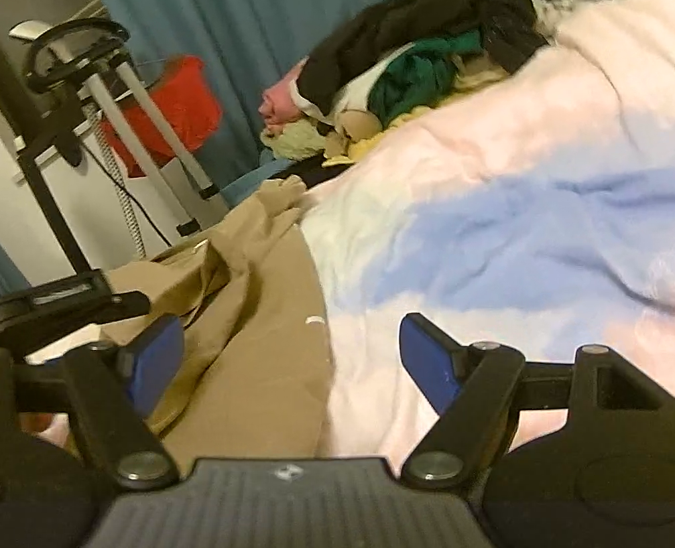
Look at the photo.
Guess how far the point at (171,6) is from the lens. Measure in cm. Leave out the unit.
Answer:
124.8
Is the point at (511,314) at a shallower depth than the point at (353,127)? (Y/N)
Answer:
Y
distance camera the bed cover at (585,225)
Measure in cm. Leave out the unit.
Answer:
30.0
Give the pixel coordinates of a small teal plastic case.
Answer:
Small teal plastic case not visible
